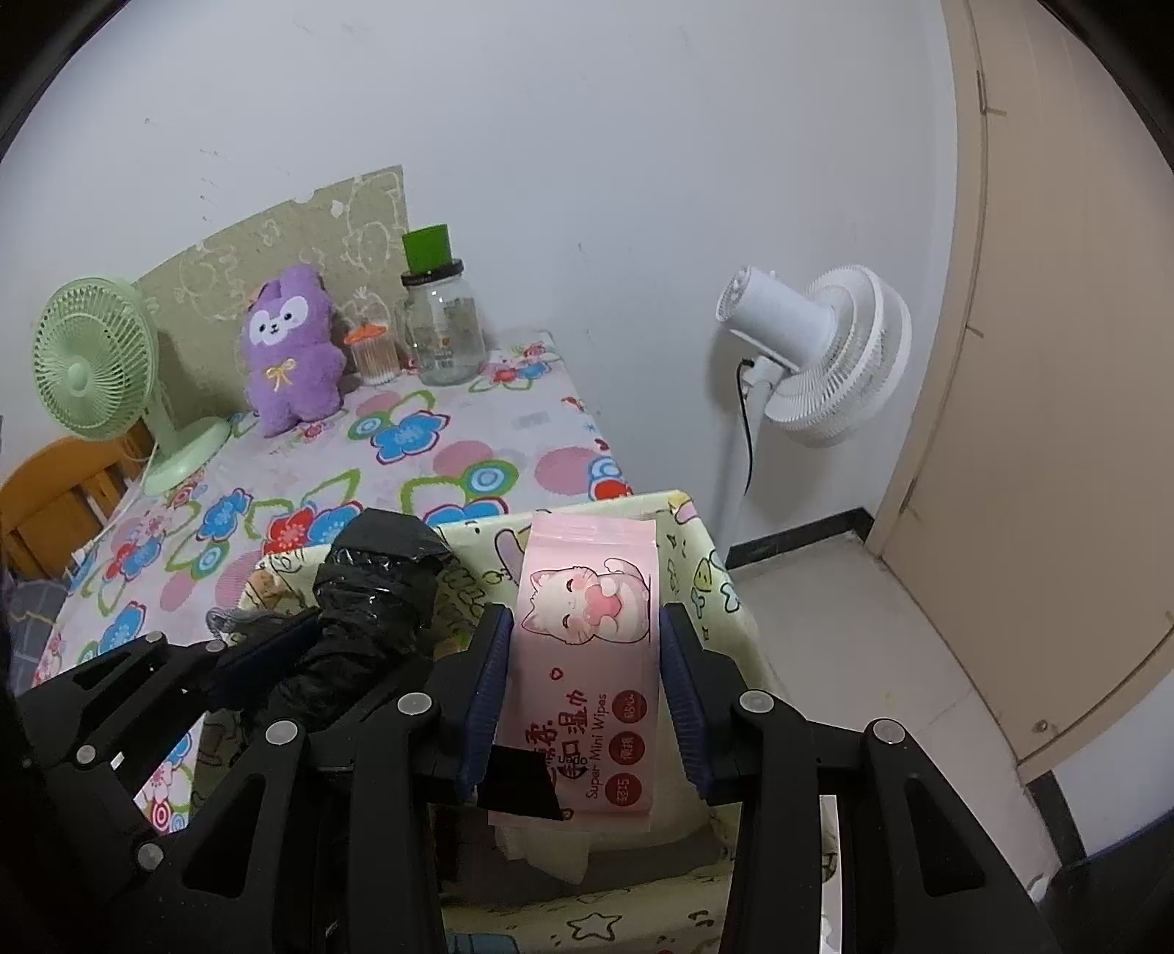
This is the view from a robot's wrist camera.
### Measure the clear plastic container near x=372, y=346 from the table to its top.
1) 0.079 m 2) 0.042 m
1

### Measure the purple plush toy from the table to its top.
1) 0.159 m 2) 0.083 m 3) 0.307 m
1

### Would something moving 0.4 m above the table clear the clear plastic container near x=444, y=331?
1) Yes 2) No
1

